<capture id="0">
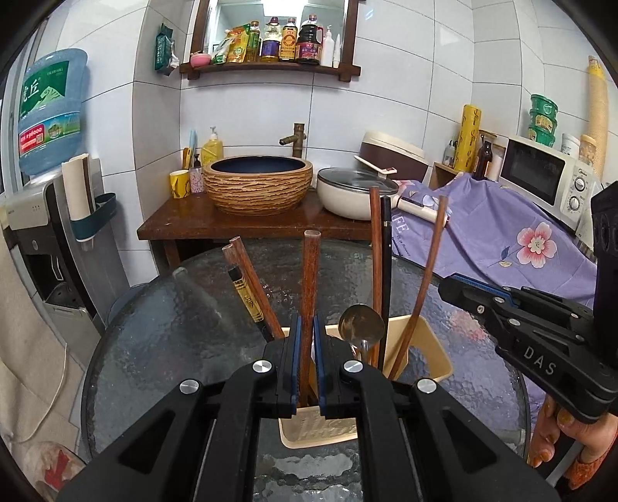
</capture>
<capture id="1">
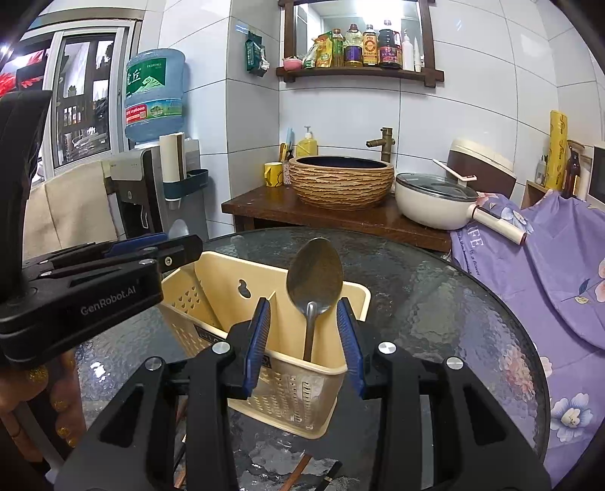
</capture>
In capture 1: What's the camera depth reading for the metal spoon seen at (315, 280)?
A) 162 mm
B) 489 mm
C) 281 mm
A
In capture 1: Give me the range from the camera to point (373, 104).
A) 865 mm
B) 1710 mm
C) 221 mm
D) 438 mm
A
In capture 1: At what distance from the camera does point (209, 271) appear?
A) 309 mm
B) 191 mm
B
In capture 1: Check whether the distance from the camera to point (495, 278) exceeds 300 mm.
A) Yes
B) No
A
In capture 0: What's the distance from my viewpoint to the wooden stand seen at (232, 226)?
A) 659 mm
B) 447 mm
A
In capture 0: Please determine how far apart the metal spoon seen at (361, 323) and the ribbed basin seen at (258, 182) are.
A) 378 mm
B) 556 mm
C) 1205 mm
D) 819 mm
B
